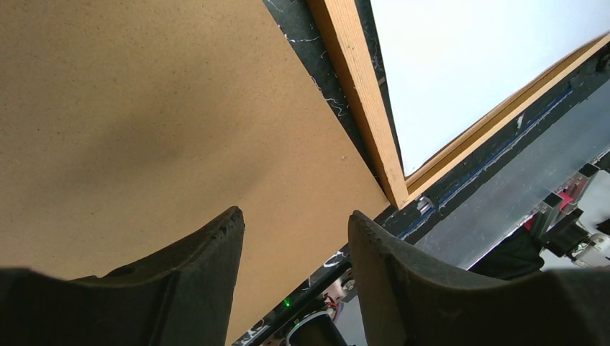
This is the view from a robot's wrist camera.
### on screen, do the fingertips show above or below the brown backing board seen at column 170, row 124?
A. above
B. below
B

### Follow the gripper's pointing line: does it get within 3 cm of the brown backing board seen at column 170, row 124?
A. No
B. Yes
A

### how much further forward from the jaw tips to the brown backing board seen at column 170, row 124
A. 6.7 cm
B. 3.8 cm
B

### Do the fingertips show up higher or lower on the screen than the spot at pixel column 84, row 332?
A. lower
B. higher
B

